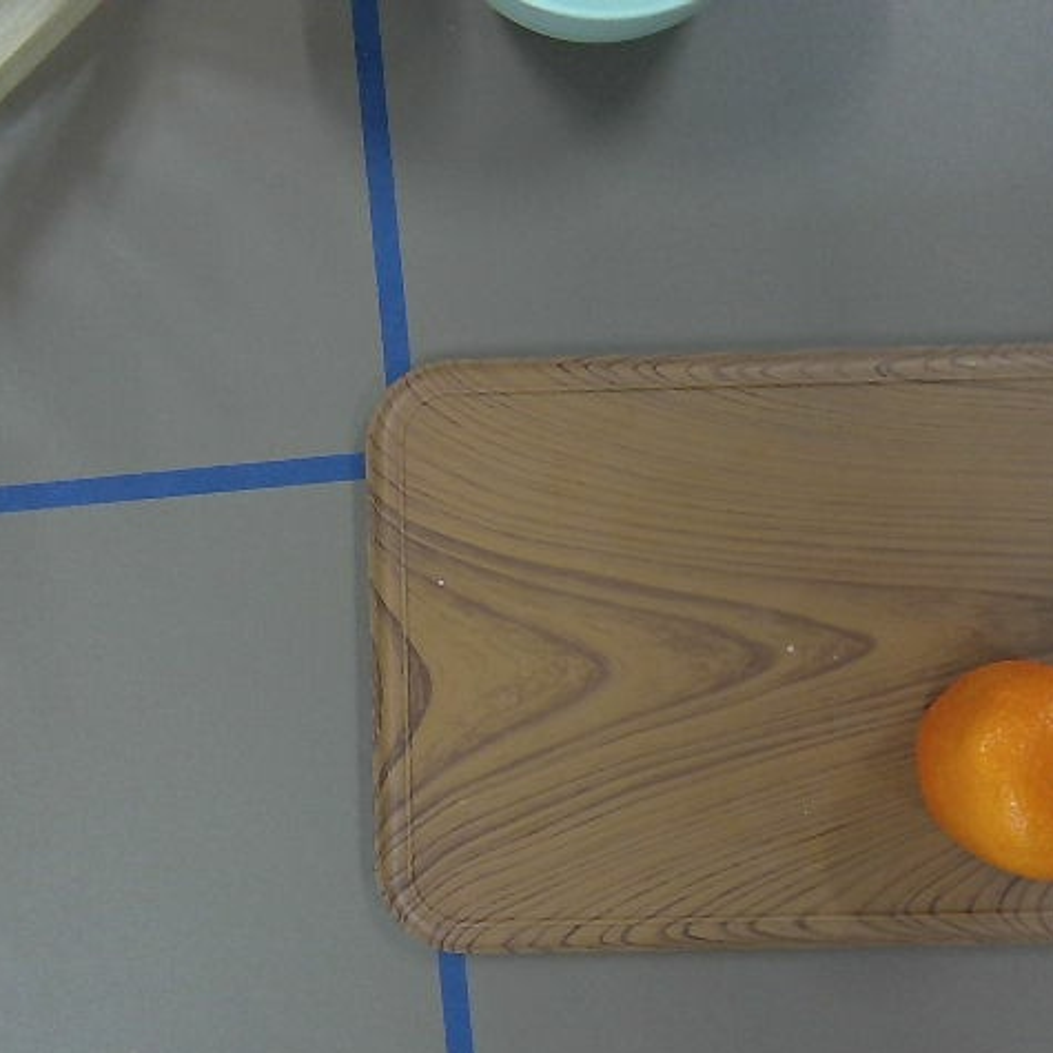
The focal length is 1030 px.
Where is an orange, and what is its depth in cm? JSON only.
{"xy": [1031, 752], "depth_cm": 32.5}
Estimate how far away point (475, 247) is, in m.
0.393
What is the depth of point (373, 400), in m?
0.392
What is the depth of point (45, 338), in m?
0.396
